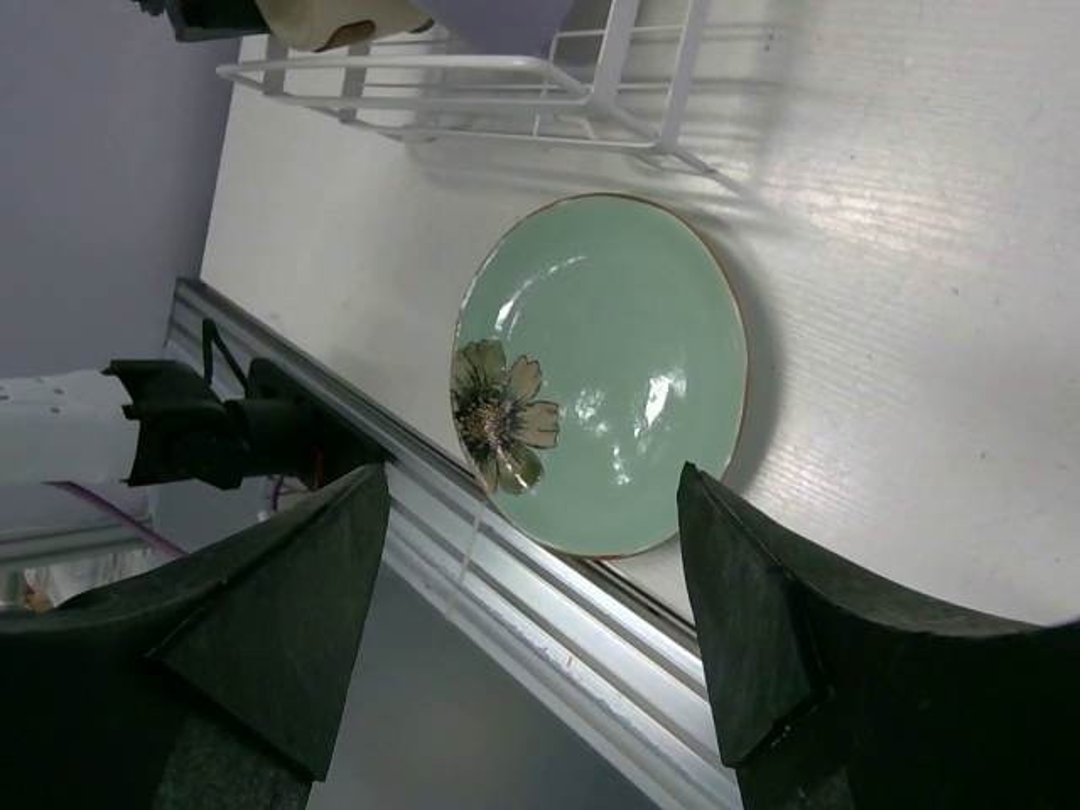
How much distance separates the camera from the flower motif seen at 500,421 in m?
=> It's about 0.417 meters away.
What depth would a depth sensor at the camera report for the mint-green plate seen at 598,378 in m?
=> That's 0.375 meters.
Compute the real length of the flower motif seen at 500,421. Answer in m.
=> My estimate is 0.097 meters.
